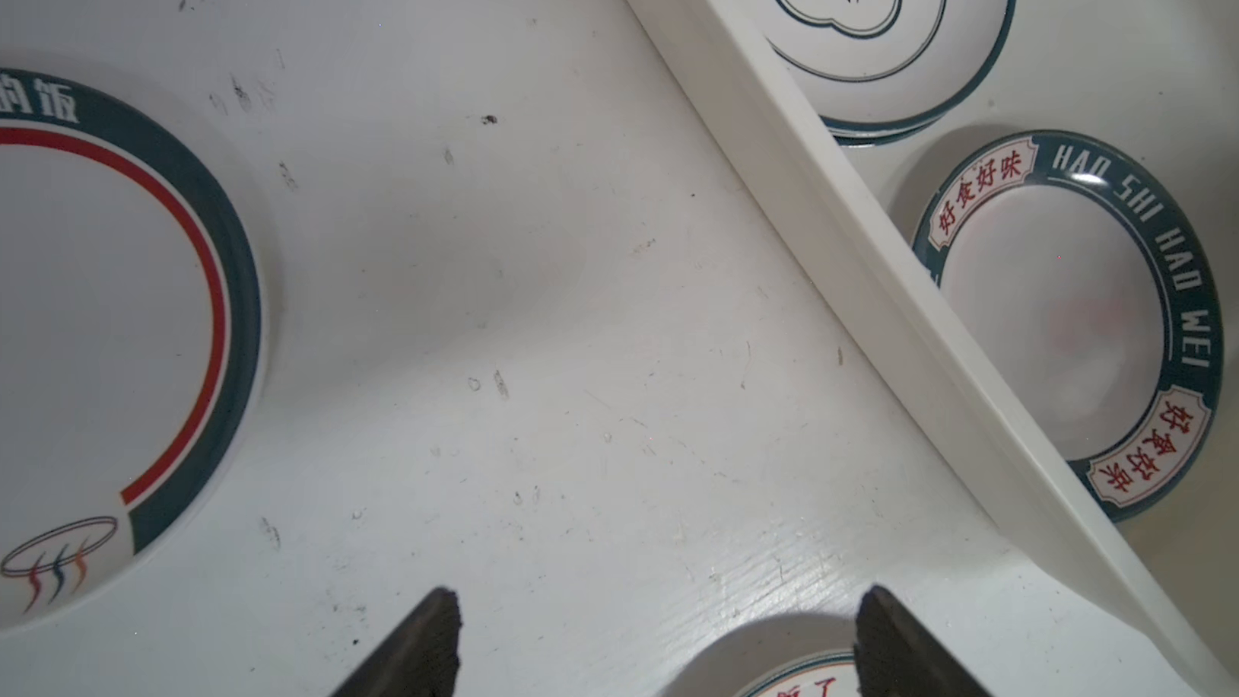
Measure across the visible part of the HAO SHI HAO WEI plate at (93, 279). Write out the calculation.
Real size ≈ 16.2 cm
Opposite edges: (96, 91), (96, 588)
Size in the image = 588 − 91 = 497 px
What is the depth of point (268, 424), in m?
0.20
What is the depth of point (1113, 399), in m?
0.27
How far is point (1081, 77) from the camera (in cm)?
29.0
